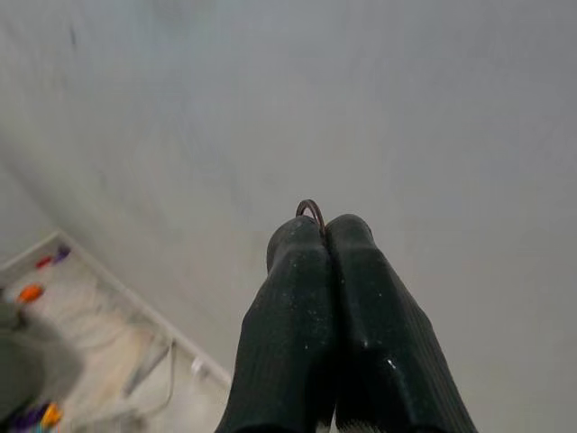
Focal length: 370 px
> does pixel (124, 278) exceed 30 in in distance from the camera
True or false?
True.
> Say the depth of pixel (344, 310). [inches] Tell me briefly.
It's 2.5 in away.
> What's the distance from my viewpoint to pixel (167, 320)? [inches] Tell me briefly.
The camera is 41.1 in from pixel (167, 320).
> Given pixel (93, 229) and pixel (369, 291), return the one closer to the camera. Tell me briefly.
Going with pixel (369, 291).
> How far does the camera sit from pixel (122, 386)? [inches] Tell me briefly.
It's roughly 40.3 in from the lens.
